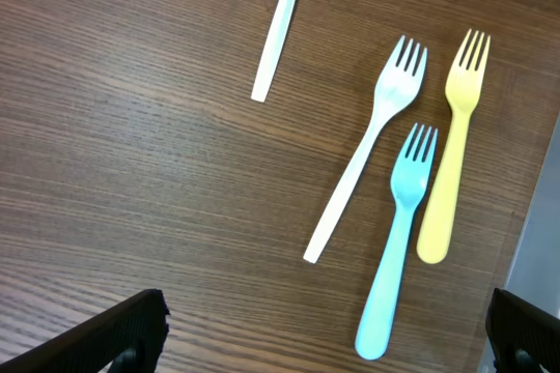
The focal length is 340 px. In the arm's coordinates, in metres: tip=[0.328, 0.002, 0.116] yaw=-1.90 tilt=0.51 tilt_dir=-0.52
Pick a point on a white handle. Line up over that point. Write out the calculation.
White handle: at (344, 188)
Where the gripper would land: (305, 245)
Error right in the image ≈ 0.026 m
Error up in the image ≈ 0.038 m
Image right, in the arm's axes = (cos(yaw), sin(yaw)) = (cos(-1.90), sin(-1.90)) = (-0.323, -0.946)
Image up, in the arm's axes = (-sin(yaw), cos(yaw)) = (0.946, -0.323)
Move = error right × image right + error up × image up = 0.026 × (-0.323, -0.946) + 0.038 × (0.946, -0.323) = (0.028, -0.037) m
Target = tip + move = (0.328, 0.002) + (0.028, -0.037) = (0.356, -0.035) m
Distance to move = √(0.028² + (-0.037)²) = 0.046 m
Lined up to begin with (within 0.02 m)? 0.046 ≥ 0.02, so no
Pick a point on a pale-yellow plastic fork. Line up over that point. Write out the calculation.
Pale-yellow plastic fork: at (467, 72)
Where the gripper would land: (305, 245)
Error right in the image ≈ 0.110 m
Error up in the image ≈ 0.120 m
Image right, in the arm's axes = (cos(yaw), sin(yaw)) = (cos(-1.90), sin(-1.90)) = (-0.323, -0.946)
Image up, in the arm's axes = (-sin(yaw), cos(yaw)) = (0.946, -0.323)
Move = error right × image right + error up × image up = 0.110 × (-0.323, -0.946) + 0.120 × (0.946, -0.323) = (0.078, -0.143) m
Target = tip + move = (0.328, 0.002) + (0.078, -0.143) = (0.406, -0.141) m
Distance to move = √(0.078² + (-0.143)²) = 0.163 m
Lined up to begin with (within 0.02 m)? 0.163 ≥ 0.02, so no
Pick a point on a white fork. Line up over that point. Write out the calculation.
White fork: at (400, 79)
Where the gripper would land: (305, 245)
Error right in the image ≈ 0.061 m
Error up in the image ≈ 0.110 m
Image right, in the arm's axes = (cos(yaw), sin(yaw)) = (cos(-1.90), sin(-1.90)) = (-0.323, -0.946)
Image up, in the arm's axes = (-sin(yaw), cos(yaw)) = (0.946, -0.323)
Move = error right × image right + error up × image up = 0.061 × (-0.323, -0.946) + 0.110 × (0.946, -0.323) = (0.084, -0.093) m
Target = tip + move = (0.328, 0.002) + (0.084, -0.093) = (0.412, -0.091) m
Distance to move = √(0.084² + (-0.093)²) = 0.125 m
Lined up to begin with (within 0.02 m)? 0.125 ≥ 0.02, so no
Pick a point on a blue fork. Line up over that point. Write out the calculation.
Blue fork: at (412, 171)
Where the gripper would land: (305, 245)
Error right in the image ≈ 0.072 m
Error up in the image ≈ 0.050 m
Image right, in the arm's axes = (cos(yaw), sin(yaw)) = (cos(-1.90), sin(-1.90)) = (-0.323, -0.946)
Image up, in the arm's axes = (-sin(yaw), cos(yaw)) = (0.946, -0.323)
Move = error right × image right + error up × image up = 0.072 × (-0.323, -0.946) + 0.050 × (0.946, -0.323) = (0.024, -0.084) m
Target = tip + move = (0.328, 0.002) + (0.024, -0.084) = (0.352, -0.082) m
Distance to move = √(0.024² + (-0.084)²) = 0.087 m
Lined up to begin with (within 0.02 m)? 0.087 ≥ 0.02, so no
